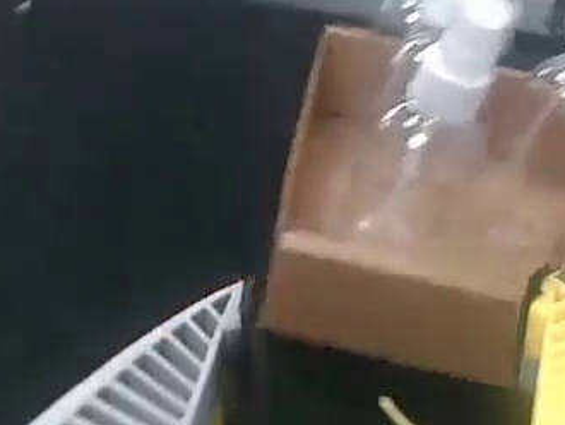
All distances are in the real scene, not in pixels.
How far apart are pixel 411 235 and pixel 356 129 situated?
7.8 centimetres

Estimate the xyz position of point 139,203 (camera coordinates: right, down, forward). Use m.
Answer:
(-0.064, -0.004, 0.353)

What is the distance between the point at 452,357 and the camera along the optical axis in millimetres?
306

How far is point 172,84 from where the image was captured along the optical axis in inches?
16.55

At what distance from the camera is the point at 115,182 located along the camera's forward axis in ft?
1.18

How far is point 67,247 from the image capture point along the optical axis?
32.8 cm

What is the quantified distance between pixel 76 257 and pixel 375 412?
134 mm

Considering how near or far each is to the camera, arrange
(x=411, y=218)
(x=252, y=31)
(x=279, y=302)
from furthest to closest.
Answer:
1. (x=252, y=31)
2. (x=411, y=218)
3. (x=279, y=302)

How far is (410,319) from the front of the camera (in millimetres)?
296

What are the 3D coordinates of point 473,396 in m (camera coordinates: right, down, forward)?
(0.075, 0.072, 0.308)

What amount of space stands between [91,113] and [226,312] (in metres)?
0.29

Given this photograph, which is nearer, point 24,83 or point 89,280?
point 89,280

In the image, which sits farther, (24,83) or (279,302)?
(24,83)

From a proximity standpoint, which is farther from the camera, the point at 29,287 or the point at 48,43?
the point at 48,43

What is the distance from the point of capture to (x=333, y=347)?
313mm

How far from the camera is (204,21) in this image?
1.544 ft

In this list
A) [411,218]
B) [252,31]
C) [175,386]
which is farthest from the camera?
[252,31]

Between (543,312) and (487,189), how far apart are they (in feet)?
0.91

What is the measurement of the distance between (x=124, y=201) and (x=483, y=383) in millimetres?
172

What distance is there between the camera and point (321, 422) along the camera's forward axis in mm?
288

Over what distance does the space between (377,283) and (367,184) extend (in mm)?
93

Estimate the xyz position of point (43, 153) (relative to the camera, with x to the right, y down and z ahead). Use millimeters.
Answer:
(-109, -27, 365)

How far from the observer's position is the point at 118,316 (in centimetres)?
30.8
